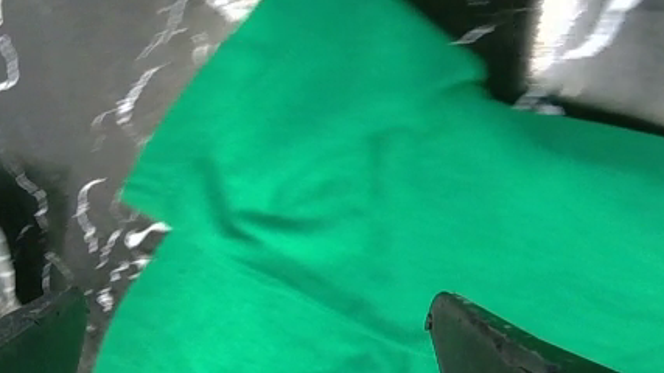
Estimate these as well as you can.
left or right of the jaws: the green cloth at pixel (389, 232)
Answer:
right
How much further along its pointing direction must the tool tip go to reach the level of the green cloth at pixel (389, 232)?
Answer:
5.9 centimeters
